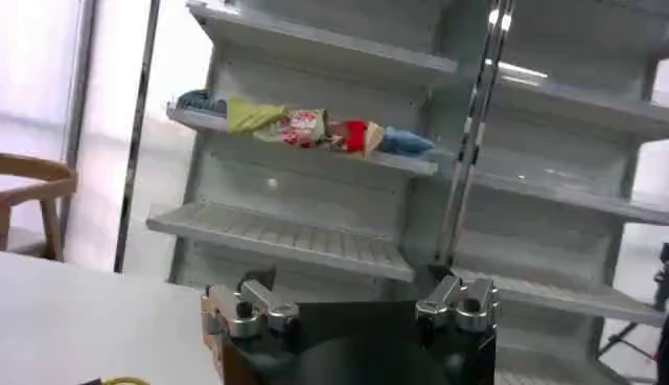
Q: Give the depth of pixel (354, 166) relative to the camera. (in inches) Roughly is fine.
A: 58 in
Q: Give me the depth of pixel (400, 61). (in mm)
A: 1105 mm
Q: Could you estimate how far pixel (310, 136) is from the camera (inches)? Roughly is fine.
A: 42 in
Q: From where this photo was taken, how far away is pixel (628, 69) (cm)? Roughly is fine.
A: 113 cm
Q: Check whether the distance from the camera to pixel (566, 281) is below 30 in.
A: nope
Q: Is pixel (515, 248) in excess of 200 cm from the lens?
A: nope
